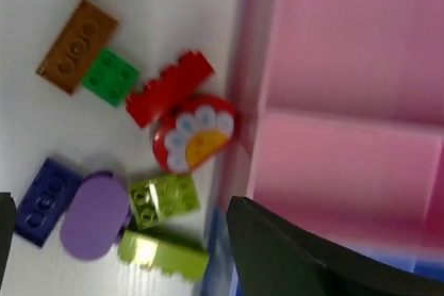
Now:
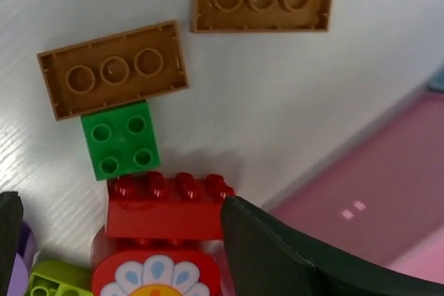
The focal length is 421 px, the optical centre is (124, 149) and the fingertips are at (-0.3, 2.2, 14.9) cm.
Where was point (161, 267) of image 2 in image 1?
[187, 122]
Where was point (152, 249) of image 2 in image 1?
[173, 116]
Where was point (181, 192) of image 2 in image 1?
[165, 74]
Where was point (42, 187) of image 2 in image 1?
[98, 143]
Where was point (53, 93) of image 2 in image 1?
[57, 83]
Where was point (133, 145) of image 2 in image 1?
[115, 72]
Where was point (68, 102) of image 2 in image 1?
[69, 82]
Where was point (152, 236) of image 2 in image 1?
[167, 109]
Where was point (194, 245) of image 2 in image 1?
[194, 95]
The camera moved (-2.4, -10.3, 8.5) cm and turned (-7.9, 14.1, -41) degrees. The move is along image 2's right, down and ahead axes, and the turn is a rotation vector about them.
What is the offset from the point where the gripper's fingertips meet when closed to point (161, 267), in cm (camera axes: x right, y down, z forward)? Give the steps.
Match in image 1: (187, 122)
Lens distortion: small
Corrected for the turn = (187, 122) rotated by (7.9, -14.1, 41) degrees = (114, 81)
Disparity in y = 81 - 267 = -186 px
Pixels from centre = 81 - 149 = -68 px
Depth = (focal length * move down - pixels from centre * move ahead) / disparity = (421 * (-10.3) - (-68) * 8.5) / (-186) = (-4336.3 - (-578)) / (-186) = -3758.3 / (-186) = 20.2 cm
Right of the camera = (x - centre x) * depth / focal length = (161 - 124) * 20.2 / 421 = 1.8 cm
Down from the camera = (y - centre y) * depth / focal length = (267 - 149) * 20.2 / 421 = 5.7 cm
Offset = (right, down, depth) - fingertips = (1.8, 5.7, 20.2) - (-0.3, 2.2, 14.9) = (2.1, 3.5, 5.3) cm
If I closed now, would that point be between the fingertips? no
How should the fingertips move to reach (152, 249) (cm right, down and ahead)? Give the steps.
Match in image 1: (173, 116)
Lens distortion: small
Corrected for the turn = (173, 116) rotated by (7.9, -14.1, 41) degrees = (107, 67)
Disparity in y = 67 - 249 = -182 px
Pixels from centre = 67 - 149 = -82 px
Depth = (focal length * move down - pixels from centre * move ahead) / disparity = (421 * (-10.3) - (-82) * 8.5) / (-182) = (-4336.3 - (-697)) / (-182) = -3639.3 / (-182) = 20.0 cm
Right of the camera = (x - centre x) * depth / focal length = (152 - 124) * 20.0 / 421 = 1.3 cm
Down from the camera = (y - centre y) * depth / focal length = (249 - 149) * 20.0 / 421 = 4.8 cm
Offset = (right, down, depth) - fingertips = (1.3, 4.8, 20.0) - (-0.3, 2.2, 14.9) = (1.6, 2.6, 5.1) cm
If I closed now, would that point be between the fingertips? no
